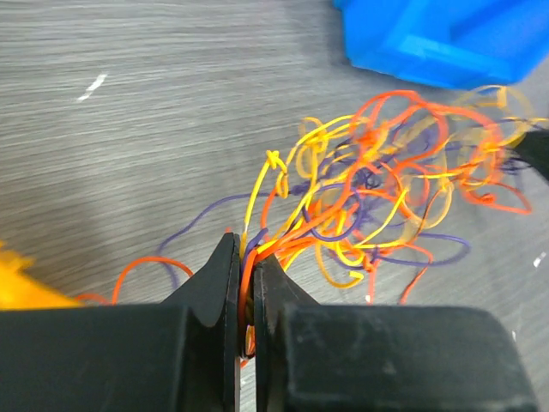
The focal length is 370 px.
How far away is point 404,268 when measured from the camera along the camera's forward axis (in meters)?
0.312

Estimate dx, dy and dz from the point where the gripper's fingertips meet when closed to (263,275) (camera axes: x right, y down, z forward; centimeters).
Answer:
(0.7, 0.1, -4.4)

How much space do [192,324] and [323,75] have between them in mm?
282

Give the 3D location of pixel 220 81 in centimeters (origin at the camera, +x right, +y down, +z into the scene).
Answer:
(-3.7, -8.5, 25.1)

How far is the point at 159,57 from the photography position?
23.3 centimetres

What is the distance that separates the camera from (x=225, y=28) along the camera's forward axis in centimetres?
25.6

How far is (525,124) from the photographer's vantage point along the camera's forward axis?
417 millimetres

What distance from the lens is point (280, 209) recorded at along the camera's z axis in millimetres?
262

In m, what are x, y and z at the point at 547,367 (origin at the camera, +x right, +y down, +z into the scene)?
(0.278, 0.165, 0.388)

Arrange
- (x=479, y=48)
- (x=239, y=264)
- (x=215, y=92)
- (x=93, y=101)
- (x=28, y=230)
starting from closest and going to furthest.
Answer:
(x=239, y=264)
(x=28, y=230)
(x=93, y=101)
(x=215, y=92)
(x=479, y=48)

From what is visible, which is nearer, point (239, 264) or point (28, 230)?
point (239, 264)

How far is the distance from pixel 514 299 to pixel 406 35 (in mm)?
284

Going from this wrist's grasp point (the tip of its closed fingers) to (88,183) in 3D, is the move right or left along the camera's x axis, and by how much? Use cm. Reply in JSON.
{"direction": "left", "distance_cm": 9.5}

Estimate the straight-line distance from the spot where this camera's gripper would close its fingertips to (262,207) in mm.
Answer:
108

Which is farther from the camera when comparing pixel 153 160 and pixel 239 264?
pixel 153 160

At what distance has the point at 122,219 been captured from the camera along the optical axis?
212 millimetres

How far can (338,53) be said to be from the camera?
30.2cm

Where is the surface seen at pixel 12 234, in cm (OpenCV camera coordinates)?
(-13.7, 1.5, 18.6)

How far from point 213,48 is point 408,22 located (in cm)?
12.8

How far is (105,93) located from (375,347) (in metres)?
0.227

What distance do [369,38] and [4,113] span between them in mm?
235

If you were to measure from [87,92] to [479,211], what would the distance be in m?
0.351

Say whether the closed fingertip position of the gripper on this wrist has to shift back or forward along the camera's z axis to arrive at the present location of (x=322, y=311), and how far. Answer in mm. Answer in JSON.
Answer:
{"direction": "back", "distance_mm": 113}

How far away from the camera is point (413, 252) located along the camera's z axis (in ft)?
1.041

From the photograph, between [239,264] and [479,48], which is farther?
[479,48]

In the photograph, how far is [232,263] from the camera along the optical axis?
0.116m

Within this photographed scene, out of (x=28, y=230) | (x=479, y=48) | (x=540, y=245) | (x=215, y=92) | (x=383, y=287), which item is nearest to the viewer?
(x=28, y=230)
